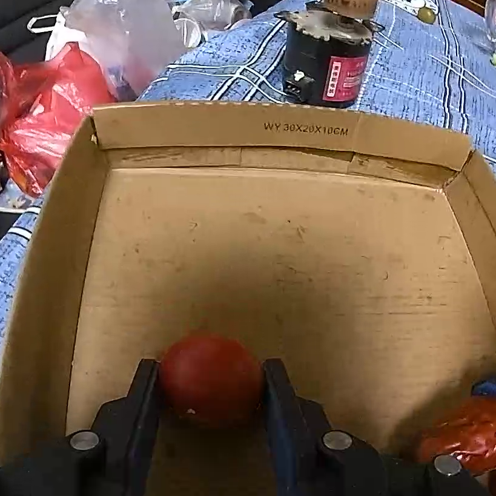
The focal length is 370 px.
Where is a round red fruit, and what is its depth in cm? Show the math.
Pixel: (212, 380)
Edge pixels: (158, 371), (262, 389)
Span in the image = sqrt((262 - 158)^2 + (389 - 371)^2) = 106 px
Physical span: about 3.1 cm
Distance from the camera = focal length * physical span / span in the image = 370 * 3.1 / 106 = 10.8 cm
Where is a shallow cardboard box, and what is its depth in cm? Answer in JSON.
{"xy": [289, 137], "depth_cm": 16.4}
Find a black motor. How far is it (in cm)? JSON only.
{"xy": [326, 52], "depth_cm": 19.2}
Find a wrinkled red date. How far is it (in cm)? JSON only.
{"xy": [468, 437], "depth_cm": 9.4}
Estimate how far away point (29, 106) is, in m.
0.52
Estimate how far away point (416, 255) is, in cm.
16.1
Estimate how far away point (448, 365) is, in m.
0.13
